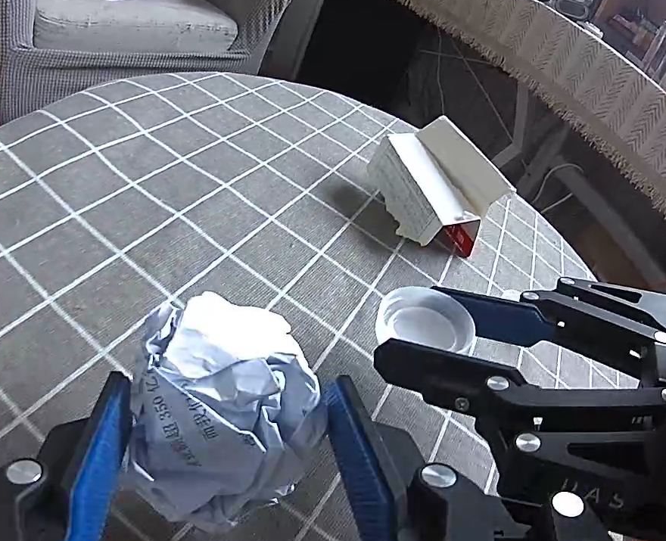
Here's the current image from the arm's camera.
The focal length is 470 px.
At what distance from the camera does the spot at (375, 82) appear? approx. 163.9 cm
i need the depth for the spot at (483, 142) approx. 144.0 cm
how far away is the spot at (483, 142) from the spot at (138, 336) approx. 146.9 cm
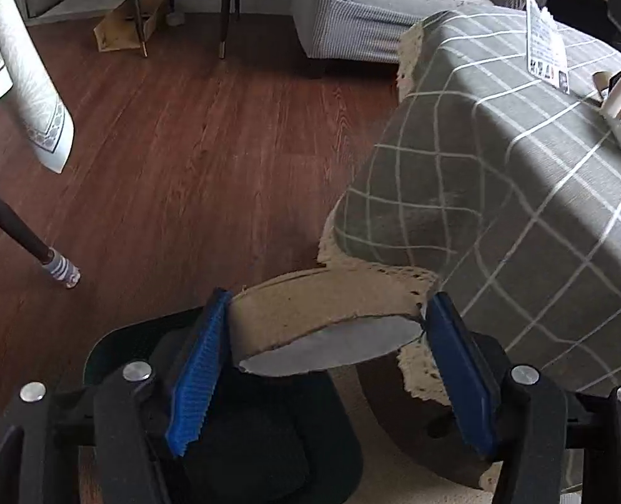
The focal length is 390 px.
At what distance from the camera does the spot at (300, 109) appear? approx. 101.8 cm
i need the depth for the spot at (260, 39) approx. 126.5 cm
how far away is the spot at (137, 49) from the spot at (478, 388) approx. 151.1 cm
